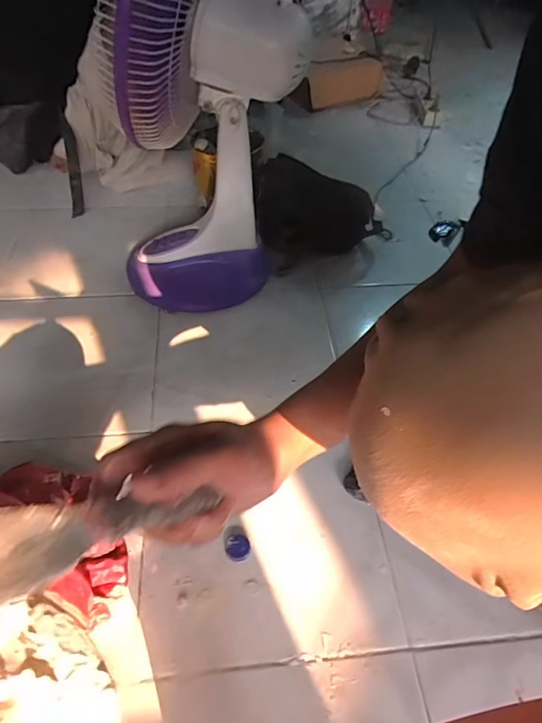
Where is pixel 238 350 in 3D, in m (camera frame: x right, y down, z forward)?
(-0.056, -0.019, 0.787)

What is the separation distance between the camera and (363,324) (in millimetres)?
845

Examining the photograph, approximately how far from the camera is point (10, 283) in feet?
2.848

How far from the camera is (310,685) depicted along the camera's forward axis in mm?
483

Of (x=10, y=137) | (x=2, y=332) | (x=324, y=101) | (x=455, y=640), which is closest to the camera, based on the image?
(x=455, y=640)

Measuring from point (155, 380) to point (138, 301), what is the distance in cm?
17.8

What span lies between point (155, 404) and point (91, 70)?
2.074 ft

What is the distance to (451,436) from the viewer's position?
18.4 centimetres

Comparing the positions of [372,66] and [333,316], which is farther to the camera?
[372,66]

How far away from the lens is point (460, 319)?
20.8 cm

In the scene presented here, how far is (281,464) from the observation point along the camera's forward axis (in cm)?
35.5

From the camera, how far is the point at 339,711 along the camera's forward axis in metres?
0.467

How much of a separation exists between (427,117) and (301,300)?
3.069ft

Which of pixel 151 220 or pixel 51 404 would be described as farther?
pixel 151 220

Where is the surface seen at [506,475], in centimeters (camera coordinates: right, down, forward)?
(8.8, 4.2, 17.1)

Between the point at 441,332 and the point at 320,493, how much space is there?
0.443m

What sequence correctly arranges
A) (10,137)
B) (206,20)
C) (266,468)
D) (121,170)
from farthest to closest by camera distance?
(121,170)
(10,137)
(206,20)
(266,468)

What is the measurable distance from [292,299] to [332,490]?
15.19 inches

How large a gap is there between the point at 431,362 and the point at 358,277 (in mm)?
738

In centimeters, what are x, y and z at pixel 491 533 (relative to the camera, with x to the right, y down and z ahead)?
(8.6, 6.7, 17.9)

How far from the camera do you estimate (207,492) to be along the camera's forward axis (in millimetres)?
316

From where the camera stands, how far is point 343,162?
1207 mm

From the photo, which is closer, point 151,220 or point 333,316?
point 333,316
